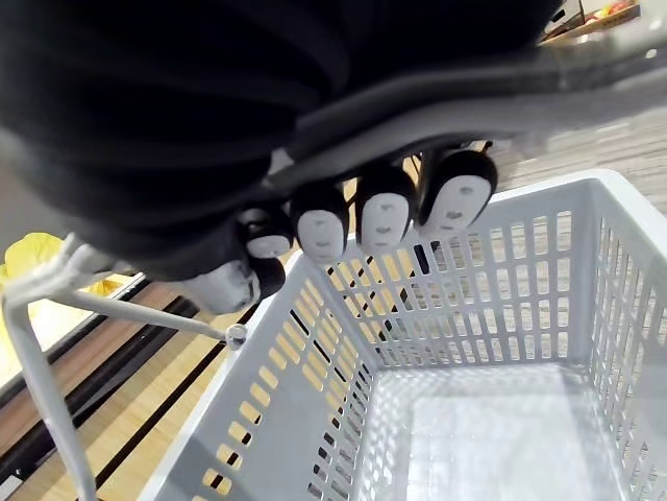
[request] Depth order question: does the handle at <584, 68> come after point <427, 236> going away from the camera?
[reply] No.
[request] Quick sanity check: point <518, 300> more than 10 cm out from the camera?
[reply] Yes.
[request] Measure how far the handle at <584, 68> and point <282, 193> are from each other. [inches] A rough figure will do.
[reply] 3
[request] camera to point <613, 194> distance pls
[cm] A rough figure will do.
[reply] 18
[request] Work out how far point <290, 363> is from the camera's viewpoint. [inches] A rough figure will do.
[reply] 11
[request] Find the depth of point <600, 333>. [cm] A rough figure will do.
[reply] 25
